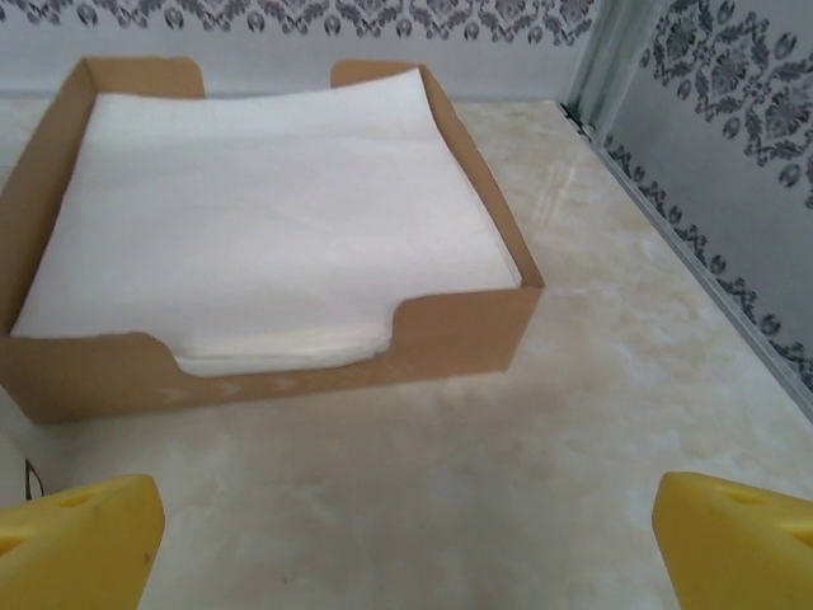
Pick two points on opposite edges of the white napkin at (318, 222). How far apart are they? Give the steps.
Physical size ≈ 19.6 cm
Endpoints: (49, 244), (485, 209)
Apparent size = sqrt((485 - 49)^2 + (244 - 209)^2) = 437 px
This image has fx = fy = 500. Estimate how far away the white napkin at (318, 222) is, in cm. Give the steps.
Distance = focal length * physical size / apparent size = 500 * 19.6 / 437 = 22.4 cm
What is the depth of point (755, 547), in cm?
6.8
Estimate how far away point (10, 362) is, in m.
0.165
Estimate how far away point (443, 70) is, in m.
0.449
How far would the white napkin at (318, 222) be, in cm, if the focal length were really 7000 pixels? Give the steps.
Distance = focal length * physical size / apparent size = 7000 * 19.6 / 437 = 314.0 cm
